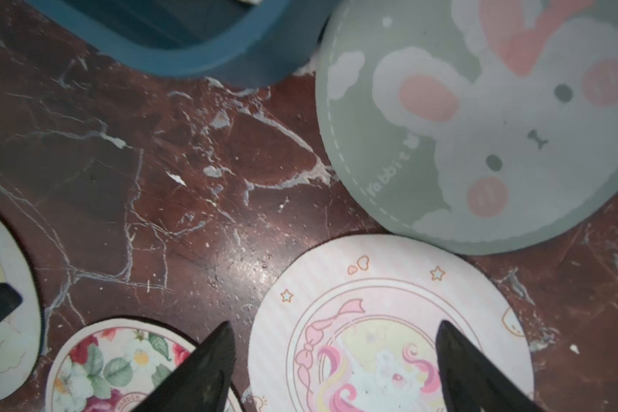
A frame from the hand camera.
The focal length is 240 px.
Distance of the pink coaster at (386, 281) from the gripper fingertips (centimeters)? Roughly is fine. 6 cm
